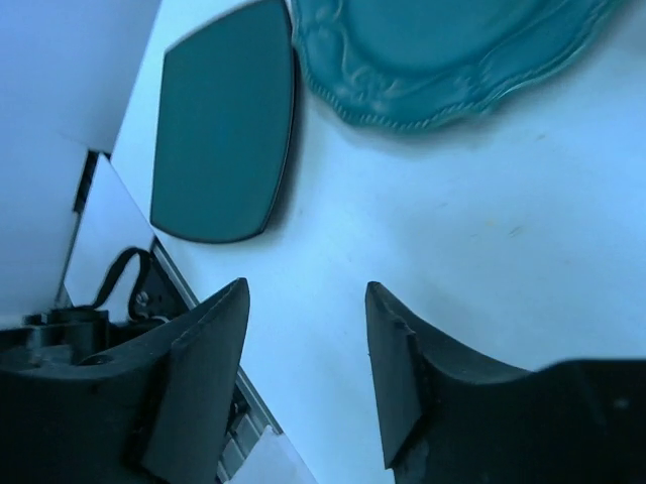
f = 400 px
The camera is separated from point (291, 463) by 27.5 cm.
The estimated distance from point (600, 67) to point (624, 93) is 1.6 cm.
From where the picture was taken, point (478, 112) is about 18.1 cm away.
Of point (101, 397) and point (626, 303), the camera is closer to point (101, 397).
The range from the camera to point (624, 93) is 16.2 cm.
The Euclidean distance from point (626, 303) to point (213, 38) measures 33.5 cm.
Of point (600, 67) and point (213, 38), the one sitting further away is point (213, 38).
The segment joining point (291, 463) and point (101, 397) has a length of 26.1 cm.
